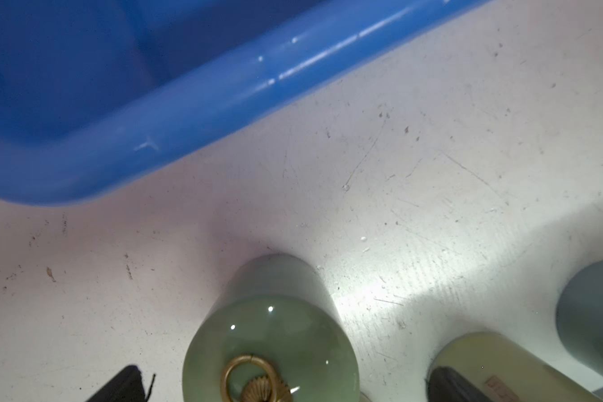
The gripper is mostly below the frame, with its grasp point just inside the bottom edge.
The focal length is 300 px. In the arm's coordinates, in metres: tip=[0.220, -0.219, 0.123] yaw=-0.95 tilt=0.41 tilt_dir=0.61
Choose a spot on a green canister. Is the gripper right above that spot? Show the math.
Green canister: at (270, 370)
Where the gripper would land: (285, 340)
Offset right in the picture ≈ -0.006 m
Offset up in the picture ≈ -0.008 m
Picture right, in the arm's axes = (cos(yaw), sin(yaw)) = (cos(-0.95), sin(-0.95)) = (0.582, -0.813)
Picture up, in the arm's axes = (-sin(yaw), cos(yaw)) = (0.813, 0.582)
Move = offset right × picture right + offset up × picture up = -0.006 × (0.582, -0.813) + (-0.008) × (0.813, 0.582) = (-0.010, 0.000) m
New position = tip + move = (0.220, -0.219) + (-0.010, 0.000) = (0.210, -0.219) m
Distance to move = √((-0.010)² + 0.000²) = 0.010 m
Lined up (within 0.02 m)? 0.010 < 0.02, so yes
